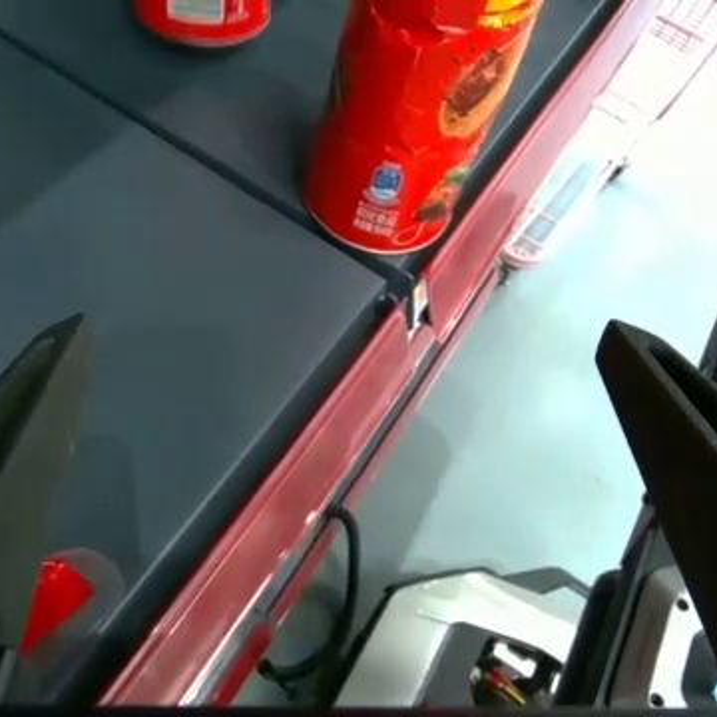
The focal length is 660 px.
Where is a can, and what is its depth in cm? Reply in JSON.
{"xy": [429, 50], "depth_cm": 21.0}
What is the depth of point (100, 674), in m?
0.190
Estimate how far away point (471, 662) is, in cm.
93.7
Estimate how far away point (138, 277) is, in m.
0.257
